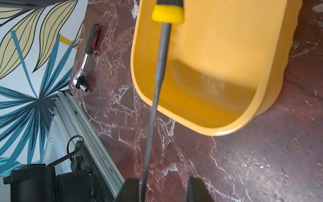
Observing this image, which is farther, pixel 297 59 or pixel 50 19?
pixel 50 19

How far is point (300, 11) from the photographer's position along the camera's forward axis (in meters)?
0.181

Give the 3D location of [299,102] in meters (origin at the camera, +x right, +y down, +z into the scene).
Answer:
(0.119, 0.000, 0.187)

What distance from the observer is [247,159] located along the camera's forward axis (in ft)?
0.734

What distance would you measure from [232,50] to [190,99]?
0.069 meters

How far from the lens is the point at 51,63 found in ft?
1.993

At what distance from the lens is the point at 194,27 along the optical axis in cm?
26.3

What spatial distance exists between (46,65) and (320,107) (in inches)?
24.72

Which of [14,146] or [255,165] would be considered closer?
[255,165]

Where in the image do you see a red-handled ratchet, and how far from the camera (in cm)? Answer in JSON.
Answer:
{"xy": [87, 56], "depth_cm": 48.6}

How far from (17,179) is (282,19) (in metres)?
0.396

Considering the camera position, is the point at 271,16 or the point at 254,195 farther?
the point at 254,195

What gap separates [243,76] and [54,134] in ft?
2.003

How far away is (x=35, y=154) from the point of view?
0.717 metres

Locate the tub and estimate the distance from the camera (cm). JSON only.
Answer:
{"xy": [241, 9], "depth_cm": 21.6}

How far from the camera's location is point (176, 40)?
28.2 centimetres

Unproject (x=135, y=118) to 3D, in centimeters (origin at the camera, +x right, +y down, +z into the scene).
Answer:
(-4.3, 2.4, 36.5)

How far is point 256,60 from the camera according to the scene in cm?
20.8

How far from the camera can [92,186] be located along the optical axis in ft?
1.415
